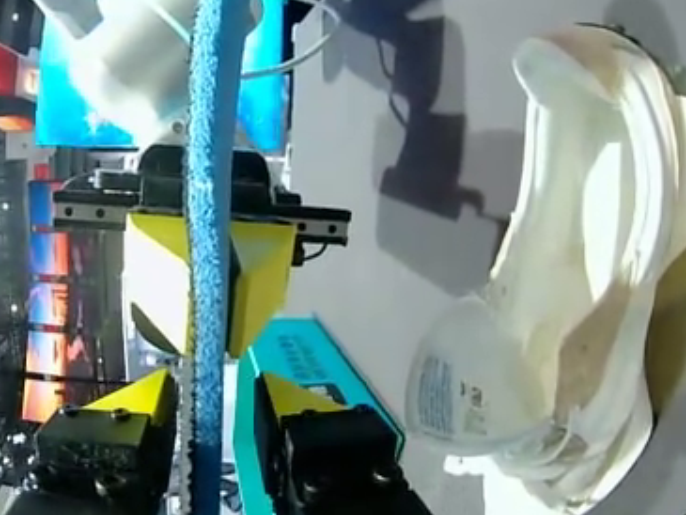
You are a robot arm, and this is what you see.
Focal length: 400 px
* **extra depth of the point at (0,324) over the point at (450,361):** 456 centimetres
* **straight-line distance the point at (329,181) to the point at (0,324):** 695 centimetres
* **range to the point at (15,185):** 469 centimetres
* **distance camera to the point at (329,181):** 68 centimetres
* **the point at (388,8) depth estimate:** 44 centimetres
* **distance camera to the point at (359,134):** 56 centimetres
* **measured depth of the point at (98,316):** 548 centimetres
